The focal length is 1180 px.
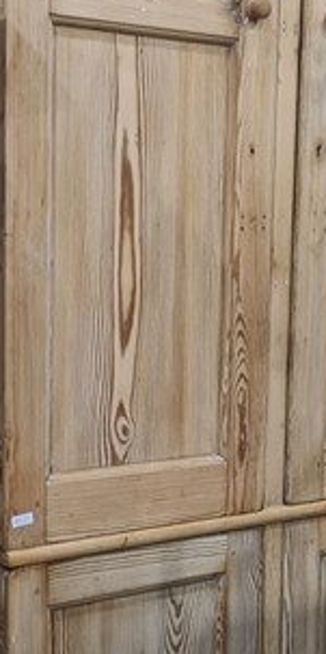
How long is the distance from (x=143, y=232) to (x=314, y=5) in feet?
1.62

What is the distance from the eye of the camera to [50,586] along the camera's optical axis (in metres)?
1.79

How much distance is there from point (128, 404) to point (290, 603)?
506 mm

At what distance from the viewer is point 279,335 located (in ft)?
6.59

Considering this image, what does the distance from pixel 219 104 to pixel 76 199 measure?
0.30 metres

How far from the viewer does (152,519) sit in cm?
189

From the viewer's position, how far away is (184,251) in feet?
6.25

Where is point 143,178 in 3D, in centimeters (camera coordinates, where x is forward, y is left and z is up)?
(185, 3, 23)

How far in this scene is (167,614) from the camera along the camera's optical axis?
6.35 feet

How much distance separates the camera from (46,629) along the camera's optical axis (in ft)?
5.90

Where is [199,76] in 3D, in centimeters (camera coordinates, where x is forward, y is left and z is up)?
(189, -6, 39)

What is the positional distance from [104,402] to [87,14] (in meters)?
0.58

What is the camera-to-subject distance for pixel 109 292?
1837mm

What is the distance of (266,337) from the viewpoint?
1.99 metres

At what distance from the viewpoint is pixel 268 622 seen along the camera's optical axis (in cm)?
205

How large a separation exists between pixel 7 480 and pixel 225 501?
417 mm

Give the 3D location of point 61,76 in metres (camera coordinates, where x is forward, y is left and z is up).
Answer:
(1.76, 0.15, 0.37)

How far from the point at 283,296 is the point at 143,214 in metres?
0.31
